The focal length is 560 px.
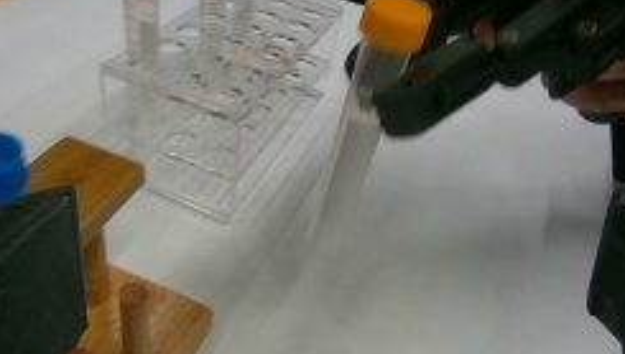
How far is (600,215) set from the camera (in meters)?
0.370

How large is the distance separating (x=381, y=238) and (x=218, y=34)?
152mm

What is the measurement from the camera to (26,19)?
0.434 m

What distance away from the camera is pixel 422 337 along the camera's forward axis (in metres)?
0.271

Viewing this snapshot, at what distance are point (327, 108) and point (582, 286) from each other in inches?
8.06

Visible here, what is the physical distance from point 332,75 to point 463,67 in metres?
0.275

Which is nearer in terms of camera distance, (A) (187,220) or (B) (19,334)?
(B) (19,334)

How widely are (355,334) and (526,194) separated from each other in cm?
17.4

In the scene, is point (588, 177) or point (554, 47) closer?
point (554, 47)

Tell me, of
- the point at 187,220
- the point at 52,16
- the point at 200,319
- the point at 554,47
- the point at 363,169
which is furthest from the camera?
the point at 52,16

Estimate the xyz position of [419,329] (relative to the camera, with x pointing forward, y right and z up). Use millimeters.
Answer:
(274, 53, -76)

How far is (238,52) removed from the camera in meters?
0.313

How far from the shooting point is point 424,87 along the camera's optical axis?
0.182 metres

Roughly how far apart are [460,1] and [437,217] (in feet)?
0.525

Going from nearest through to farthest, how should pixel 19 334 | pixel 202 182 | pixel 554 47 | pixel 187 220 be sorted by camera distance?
1. pixel 19 334
2. pixel 554 47
3. pixel 187 220
4. pixel 202 182

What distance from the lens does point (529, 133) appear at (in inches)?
17.01

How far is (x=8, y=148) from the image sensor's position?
5.76 inches

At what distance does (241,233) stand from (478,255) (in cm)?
13.6

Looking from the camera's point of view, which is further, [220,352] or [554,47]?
[220,352]

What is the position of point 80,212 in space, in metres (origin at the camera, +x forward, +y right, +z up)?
(0.181, -0.078, -0.012)

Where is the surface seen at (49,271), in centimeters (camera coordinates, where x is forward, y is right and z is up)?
(7.7, -3.8, -1.4)

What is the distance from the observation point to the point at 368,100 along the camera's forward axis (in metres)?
0.188

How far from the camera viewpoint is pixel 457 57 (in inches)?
7.17
